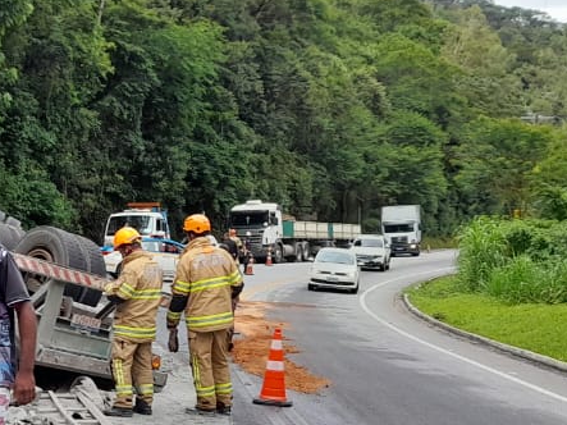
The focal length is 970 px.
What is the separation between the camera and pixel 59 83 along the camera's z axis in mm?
36267

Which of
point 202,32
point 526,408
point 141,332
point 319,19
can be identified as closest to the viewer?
point 141,332

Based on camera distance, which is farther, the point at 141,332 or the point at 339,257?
the point at 339,257

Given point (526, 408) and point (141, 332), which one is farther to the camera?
point (526, 408)

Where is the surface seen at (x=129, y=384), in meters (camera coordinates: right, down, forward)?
(-1.33, 1.51, 8.35)

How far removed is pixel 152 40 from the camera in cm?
4492

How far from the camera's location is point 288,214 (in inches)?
2335

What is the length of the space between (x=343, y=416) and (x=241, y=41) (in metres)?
50.5

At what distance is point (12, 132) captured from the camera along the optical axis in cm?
3315

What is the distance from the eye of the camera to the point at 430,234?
273 feet

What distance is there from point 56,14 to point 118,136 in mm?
9693

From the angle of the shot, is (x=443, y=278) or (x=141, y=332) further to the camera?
(x=443, y=278)

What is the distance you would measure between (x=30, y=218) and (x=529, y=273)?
17310mm

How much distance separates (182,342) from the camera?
14.6 m

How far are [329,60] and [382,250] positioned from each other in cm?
2459

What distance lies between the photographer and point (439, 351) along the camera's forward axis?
16.2 m

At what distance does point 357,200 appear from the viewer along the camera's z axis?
76906 millimetres

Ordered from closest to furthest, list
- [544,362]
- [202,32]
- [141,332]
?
[141,332], [544,362], [202,32]

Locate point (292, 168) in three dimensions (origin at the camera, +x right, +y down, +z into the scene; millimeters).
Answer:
(436, -2810, 63485)

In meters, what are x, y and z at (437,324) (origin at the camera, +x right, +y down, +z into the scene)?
(3.18, 2.40, 21.55)

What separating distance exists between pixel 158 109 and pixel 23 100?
13661 millimetres

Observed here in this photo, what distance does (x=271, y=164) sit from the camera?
61.1 meters

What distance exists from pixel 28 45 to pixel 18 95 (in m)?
1.85
